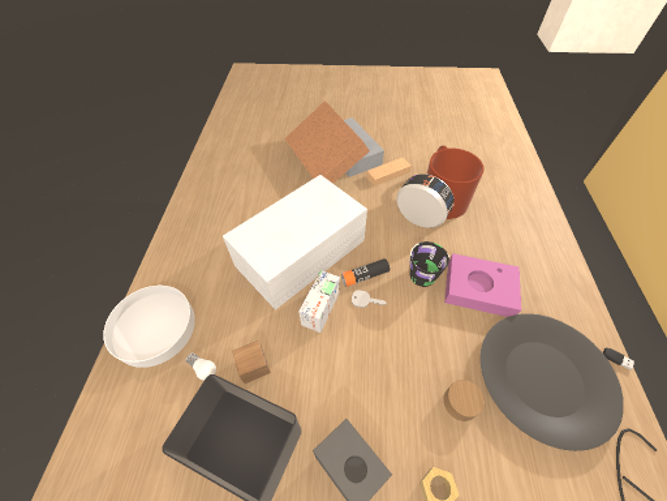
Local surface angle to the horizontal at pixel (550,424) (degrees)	22°
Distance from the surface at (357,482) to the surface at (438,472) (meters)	0.09 metres
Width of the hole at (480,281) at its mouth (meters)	0.04 metres
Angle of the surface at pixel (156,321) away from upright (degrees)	90°
